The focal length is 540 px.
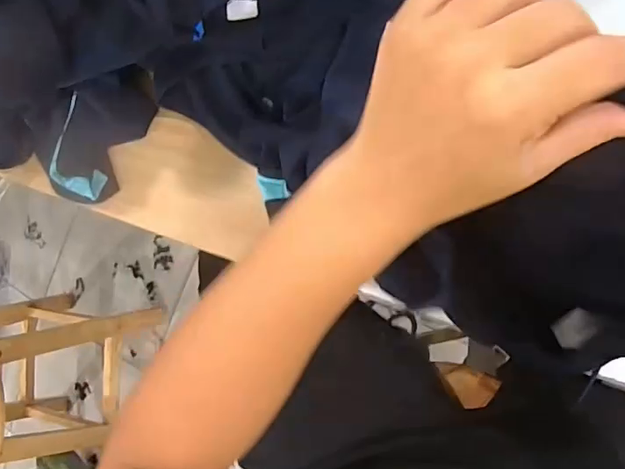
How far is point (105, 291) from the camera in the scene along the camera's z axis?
134.8cm

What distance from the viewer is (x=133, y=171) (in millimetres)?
530

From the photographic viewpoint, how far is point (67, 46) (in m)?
0.450

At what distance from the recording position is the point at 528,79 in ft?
0.538

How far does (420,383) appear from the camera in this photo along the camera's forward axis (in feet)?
1.775

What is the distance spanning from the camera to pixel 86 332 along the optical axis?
1045 mm

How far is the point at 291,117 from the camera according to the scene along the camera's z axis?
439 millimetres

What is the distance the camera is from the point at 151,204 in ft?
1.722
